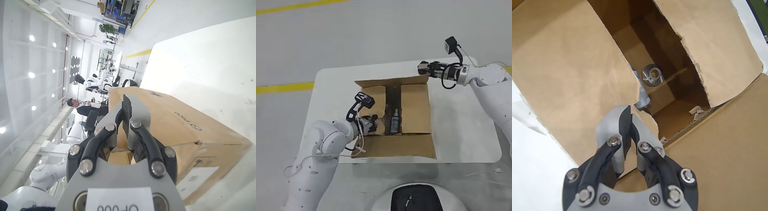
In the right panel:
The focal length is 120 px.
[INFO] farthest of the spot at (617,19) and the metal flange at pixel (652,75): The metal flange at pixel (652,75).
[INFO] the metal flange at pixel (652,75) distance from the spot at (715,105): 192 mm.
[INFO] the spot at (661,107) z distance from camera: 323 mm.
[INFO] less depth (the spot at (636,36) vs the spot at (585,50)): The spot at (585,50).
